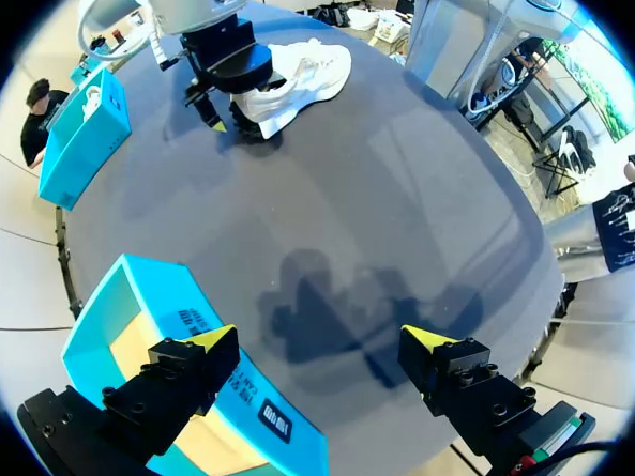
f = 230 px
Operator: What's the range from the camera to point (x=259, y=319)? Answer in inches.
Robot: 12.1 inches
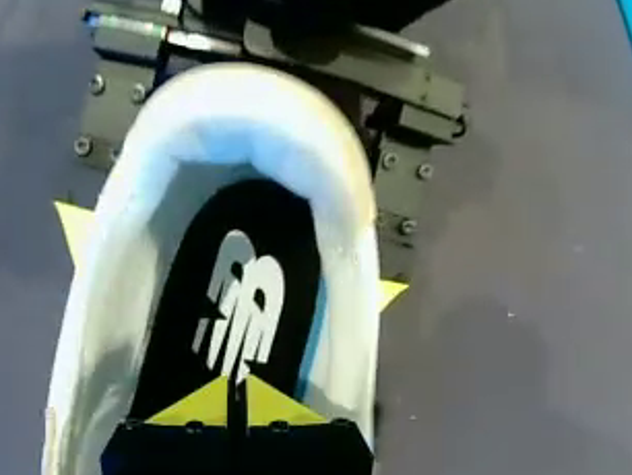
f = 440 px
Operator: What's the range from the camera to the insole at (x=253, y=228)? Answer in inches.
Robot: 5.7 inches
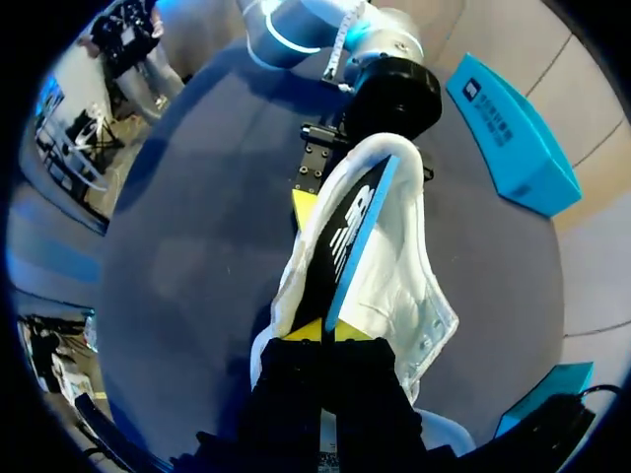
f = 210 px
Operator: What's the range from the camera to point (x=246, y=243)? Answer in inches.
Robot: 7.8 inches
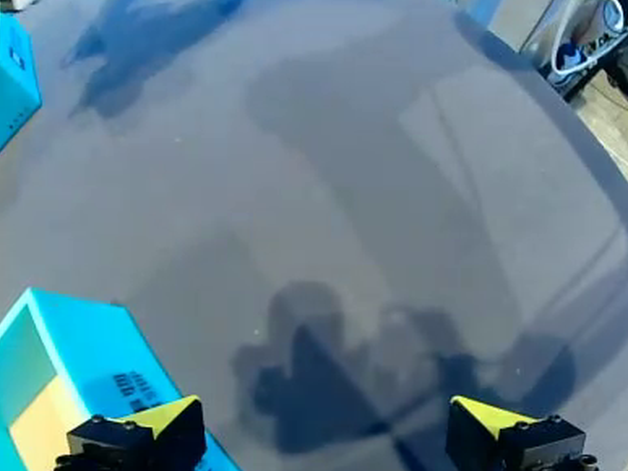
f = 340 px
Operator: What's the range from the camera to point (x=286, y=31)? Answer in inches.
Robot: 16.7 inches
